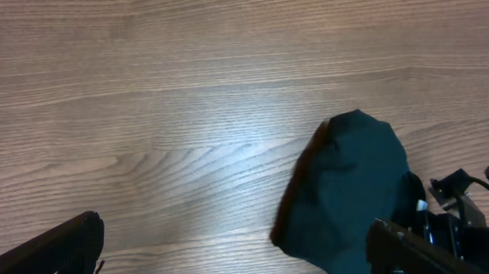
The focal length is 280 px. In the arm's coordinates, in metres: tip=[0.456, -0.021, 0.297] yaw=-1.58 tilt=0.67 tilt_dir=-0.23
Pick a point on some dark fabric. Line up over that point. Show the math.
Dark fabric: pixel (360, 187)
Going straight down, the gripper lands at: (199, 194)
Error right in the image ≈ 0.217 m
Error up in the image ≈ 0.011 m
Image right, in the arm's axes = (cos(yaw), sin(yaw)) = (cos(-1.58), sin(-1.58)) = (-0.009, -1.000)
Image up, in the arm's axes = (-sin(yaw), cos(yaw)) = (1.000, -0.009)
Move = error right * image right + error up * image up = 0.217 * (-0.009, -1.000) + 0.011 * (1.000, -0.009) = (0.009, -0.217) m
New position = tip + move = (0.456, -0.021) + (0.009, -0.217) = (0.465, -0.238) m
Length of the move = sqrt(0.009^2 + (-0.217)^2) = 0.217 m
Already lined up (within 0.02 m)? 0.217 >= 0.02, so no
